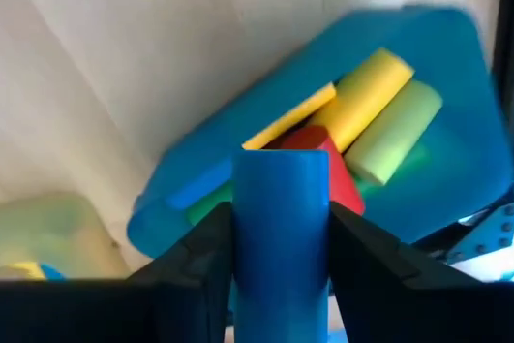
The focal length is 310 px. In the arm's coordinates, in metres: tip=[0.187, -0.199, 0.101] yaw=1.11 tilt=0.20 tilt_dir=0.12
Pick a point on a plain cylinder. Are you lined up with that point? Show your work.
Plain cylinder: pixel (281, 179)
Going straight down, the gripper lands at: (274, 222)
Offset right in the image ≈ -0.002 m
Offset up in the image ≈ 0.026 m
Image right, in the arm's axes = (cos(yaw), sin(yaw)) = (cos(1.11), sin(1.11)) = (0.445, 0.896)
Image up, in the arm's axes = (-sin(yaw), cos(yaw)) = (-0.896, 0.445)
Move = offset right * image right + offset up * image up = -0.002 * (0.445, 0.896) + 0.026 * (-0.896, 0.445) = (-0.024, 0.010) m
Target = tip + move = (0.187, -0.199) + (-0.024, 0.010) = (0.163, -0.189) m
Distance to move = sqrt((-0.024)^2 + 0.010^2) = 0.026 m
Lined up (within 0.02 m)? 0.026 >= 0.02, so no
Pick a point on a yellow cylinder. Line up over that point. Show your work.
Yellow cylinder: pixel (376, 154)
Going straight down, the gripper lands at: (274, 222)
Offset right in the image ≈ 0.073 m
Offset up in the image ≈ -0.013 m, after correcting for the viewing angle (in raw pixels, the point is above the landing spot)
Image right, in the arm's axes = (cos(yaw), sin(yaw)) = (cos(1.11), sin(1.11)) = (0.445, 0.896)
Image up, in the arm's axes = (-sin(yaw), cos(yaw)) = (-0.896, 0.445)
Move = offset right * image right + offset up * image up = 0.073 * (0.445, 0.896) + (-0.013) * (-0.896, 0.445) = (0.044, 0.060) m
Target = tip + move = (0.187, -0.199) + (0.044, 0.060) = (0.231, -0.139) m
Distance to move = sqrt(0.044^2 + 0.060^2) = 0.074 m
Already lined up (within 0.02 m)? 0.074 >= 0.02, so no
